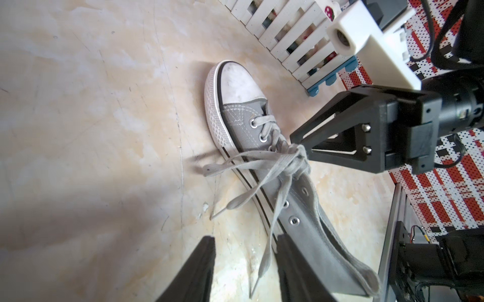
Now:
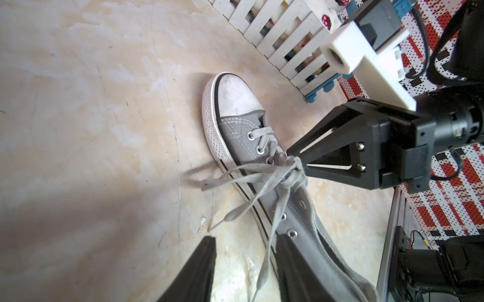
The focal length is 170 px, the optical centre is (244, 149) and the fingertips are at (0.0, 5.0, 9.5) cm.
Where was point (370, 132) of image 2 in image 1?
[377, 111]
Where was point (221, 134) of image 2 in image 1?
[224, 122]
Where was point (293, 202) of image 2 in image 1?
[296, 190]
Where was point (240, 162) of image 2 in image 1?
[243, 149]
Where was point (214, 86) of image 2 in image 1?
[217, 73]
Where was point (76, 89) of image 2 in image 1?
[79, 72]
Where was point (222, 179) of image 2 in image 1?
[224, 165]
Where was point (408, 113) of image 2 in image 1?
[413, 93]
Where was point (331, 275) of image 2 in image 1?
[333, 261]
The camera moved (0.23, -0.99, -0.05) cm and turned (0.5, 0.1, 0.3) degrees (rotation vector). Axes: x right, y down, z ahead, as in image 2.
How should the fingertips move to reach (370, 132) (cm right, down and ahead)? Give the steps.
In image 1: (377, 111)
Lens distortion: small, but non-square pixels can throw off triangulation
Depth by eye ≈ 14.4 cm
Right of the camera = (x − centre x) × depth / focal length = (370 − 244) × 14.4 / 170 = 10.7 cm
Down from the camera = (y − centre y) × depth / focal length = (132 − 149) × 14.4 / 170 = -1.4 cm
Offset = (right, down, depth) − fingertips = (10.7, -1.4, 14.4) − (0.0, 5.0, 9.5) = (10.7, -6.4, 4.9) cm
Between the fingers? no
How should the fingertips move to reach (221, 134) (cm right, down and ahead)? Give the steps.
In image 1: (224, 122)
Lens distortion: small
Without the rotation = (224, 122) rotated by (-0.5, -0.1, -0.3) degrees = (224, 124)
Shift in y = 124 − 134 = -10 px
Pixels from centre = 124 − 149 = -25 px
Depth = (focal length × move down − pixels from centre × move ahead) / shift = (170 × (-0.99) − (-25) × (-0.05)) / (-10) = (-168.3 − 1.25) / (-10) = -169.55 / (-10) = 17.0 cm
Right of the camera ≈ -2.3 cm
Down from the camera ≈ -1.3 cm
Offset = (right, down, depth) − fingertips = (-2.3, -1.3, 17.0) − (0.0, 5.0, 9.5) = (-2.3, -6.3, 7.5) cm
Between the fingers? no
